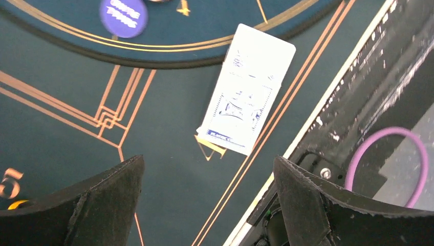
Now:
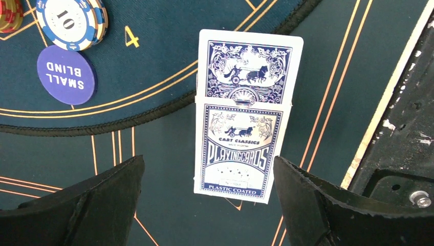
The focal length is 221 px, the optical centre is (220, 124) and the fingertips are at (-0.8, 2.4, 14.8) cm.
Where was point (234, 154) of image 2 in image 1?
[237, 110]
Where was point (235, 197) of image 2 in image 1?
[226, 145]
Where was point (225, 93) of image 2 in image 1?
[242, 67]
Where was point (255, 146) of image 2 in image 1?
[251, 108]
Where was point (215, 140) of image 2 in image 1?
[227, 97]
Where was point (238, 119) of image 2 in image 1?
[246, 86]
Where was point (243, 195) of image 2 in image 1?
[232, 144]
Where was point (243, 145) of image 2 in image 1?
[244, 105]
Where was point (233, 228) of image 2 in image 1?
[198, 176]
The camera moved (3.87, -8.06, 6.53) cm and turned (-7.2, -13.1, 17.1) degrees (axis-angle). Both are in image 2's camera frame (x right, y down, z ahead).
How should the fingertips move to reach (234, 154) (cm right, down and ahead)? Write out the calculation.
Match in image 1: (237, 110)
Lens distortion: small
Without the rotation = (237, 110) rotated by (7.2, 13.1, -17.1) degrees = (280, 68)
Disparity in y = 68 − 154 = -86 px
Pixels from centre = 68 − 124 = -56 px
Depth = (focal length × move down − pixels from centre × move ahead) ÷ disparity = (221 × (-8.06) − (-56) × 6.53) ÷ (-86) = (-1781.26 − (-365.68)) ÷ (-86) = -1415.58 ÷ (-86) = 16.5 cm
Right of the camera = (x − centre x) × depth ÷ focal length = (234 − 220) × 16.5 ÷ 221 = 1.0 cm
Down from the camera = (y − centre y) × depth ÷ focal length = (154 − 124) × 16.5 ÷ 221 = 2.2 cm
From the fingertips = (right, down, depth) − fingertips = (1.0, 2.2, 16.5) − (-0.8, 2.4, 14.8) = (1.8, -0.2, 1.7) cm
Between the fingers? maybe
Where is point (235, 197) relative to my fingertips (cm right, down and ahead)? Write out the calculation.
Match in image 1: (226, 145)
Lens distortion: small
Without the rotation = (226, 145) rotated by (7.2, 13.1, -17.1) degrees = (279, 107)
Disparity in y = 107 − 197 = -90 px
Pixels from centre = 107 − 124 = -17 px
Depth = (focal length × move down − pixels from centre × move ahead) ÷ disparity = (221 × (-8.06) − (-17) × 6.53) ÷ (-90) = (-1781.26 − (-111.01)) ÷ (-90) = -1670.25 ÷ (-90) = 18.6 cm
Right of the camera = (x − centre x) × depth ÷ focal length = (235 − 220) × 18.6 ÷ 221 = 1.3 cm
Down from the camera = (y − centre y) × depth ÷ focal length = (197 − 124) × 18.6 ÷ 221 = 6.1 cm
From the fingertips = (right, down, depth) − fingertips = (1.3, 6.1, 18.6) − (-0.8, 2.4, 14.8) = (2.1, 3.7, 3.8) cm
Between the fingers? no
